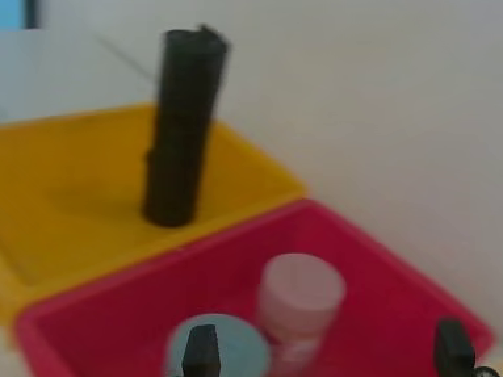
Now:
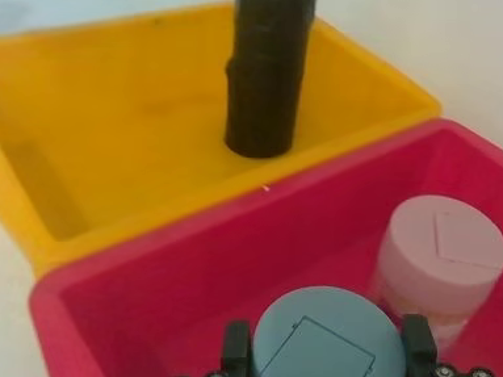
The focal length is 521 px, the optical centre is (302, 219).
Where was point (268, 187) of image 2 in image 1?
[181, 248]
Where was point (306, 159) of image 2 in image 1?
[208, 227]
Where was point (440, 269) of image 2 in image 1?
[298, 301]
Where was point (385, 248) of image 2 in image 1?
[262, 292]
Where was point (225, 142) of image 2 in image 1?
[142, 214]
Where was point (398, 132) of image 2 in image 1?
[275, 209]
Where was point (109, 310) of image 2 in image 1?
[64, 337]
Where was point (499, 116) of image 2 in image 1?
[355, 196]
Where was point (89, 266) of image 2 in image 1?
[54, 303]
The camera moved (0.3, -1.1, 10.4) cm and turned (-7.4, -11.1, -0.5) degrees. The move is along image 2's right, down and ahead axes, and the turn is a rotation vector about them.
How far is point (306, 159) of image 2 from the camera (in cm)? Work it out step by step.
Match in image 1: (208, 227)
Lens distortion: small
Without the rotation = (208, 227) rotated by (7.4, 11.1, 0.5) degrees = (310, 159)
Disparity in x = 310 - 306 = 4 px, too small to triangulate
Depth by eye ≈ 25.9 cm
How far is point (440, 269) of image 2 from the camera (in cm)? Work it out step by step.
Match in image 1: (298, 301)
Lens distortion: small
Without the rotation = (298, 301) rotated by (7.4, 11.1, 0.5) degrees = (399, 234)
Disparity in x = 399 - 440 = -41 px
Pixels from centre = 399 - 302 = 97 px
Depth = (focal length · move right - pixels from centre · move ahead) / disparity = (521 · 0.3 - 97 · 10.4) / (-41) = (156.3 - 1008.8) / (-41) = -852.5 / (-41) = 20.8 cm
